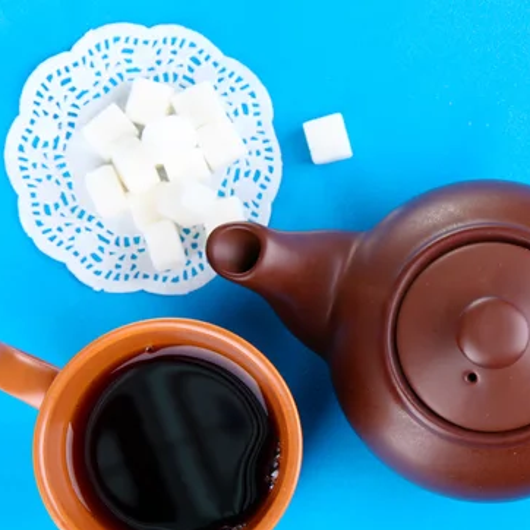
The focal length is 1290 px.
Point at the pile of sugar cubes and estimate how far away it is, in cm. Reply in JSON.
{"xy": [164, 164], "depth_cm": 47.9}
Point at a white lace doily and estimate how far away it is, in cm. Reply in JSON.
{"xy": [66, 155], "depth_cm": 49.1}
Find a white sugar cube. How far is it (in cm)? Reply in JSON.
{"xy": [199, 104], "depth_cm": 48.1}
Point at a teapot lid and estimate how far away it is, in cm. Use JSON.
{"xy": [491, 337], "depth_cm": 38.6}
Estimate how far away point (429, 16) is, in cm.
50.6
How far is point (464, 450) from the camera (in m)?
0.41
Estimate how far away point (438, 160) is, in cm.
50.2
